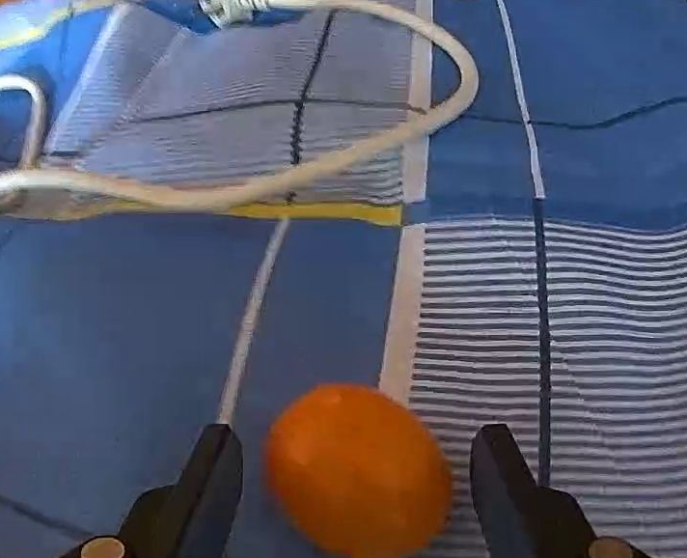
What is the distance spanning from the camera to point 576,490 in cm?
11.8

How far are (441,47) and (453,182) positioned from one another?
0.264 ft

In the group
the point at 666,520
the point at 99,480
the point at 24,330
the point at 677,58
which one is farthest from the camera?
the point at 677,58

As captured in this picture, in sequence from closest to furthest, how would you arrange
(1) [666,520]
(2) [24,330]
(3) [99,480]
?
(1) [666,520]
(3) [99,480]
(2) [24,330]

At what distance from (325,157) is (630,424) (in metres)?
0.118

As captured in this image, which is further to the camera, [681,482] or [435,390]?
[435,390]

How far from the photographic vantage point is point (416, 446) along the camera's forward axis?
0.111m

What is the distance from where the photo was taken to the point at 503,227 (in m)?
0.165

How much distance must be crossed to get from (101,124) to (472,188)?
0.163m

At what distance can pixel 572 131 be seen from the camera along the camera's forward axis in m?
0.186

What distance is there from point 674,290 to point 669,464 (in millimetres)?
49

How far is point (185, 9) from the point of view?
0.979 feet

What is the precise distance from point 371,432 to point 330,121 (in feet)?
0.400

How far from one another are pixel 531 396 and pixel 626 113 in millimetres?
114

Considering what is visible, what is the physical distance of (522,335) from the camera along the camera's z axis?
144mm

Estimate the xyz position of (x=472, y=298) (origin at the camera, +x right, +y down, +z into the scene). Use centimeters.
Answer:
(3.4, 0.5, 15.3)

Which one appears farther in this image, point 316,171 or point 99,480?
point 316,171

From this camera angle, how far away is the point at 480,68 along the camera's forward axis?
0.217 m

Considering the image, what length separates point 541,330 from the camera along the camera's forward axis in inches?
5.67

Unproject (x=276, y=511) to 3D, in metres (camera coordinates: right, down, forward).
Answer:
(-0.016, 0.053, 0.129)

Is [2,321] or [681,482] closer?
[681,482]

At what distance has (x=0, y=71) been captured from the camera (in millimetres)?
315

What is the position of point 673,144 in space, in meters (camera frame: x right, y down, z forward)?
(0.109, -0.045, 0.171)
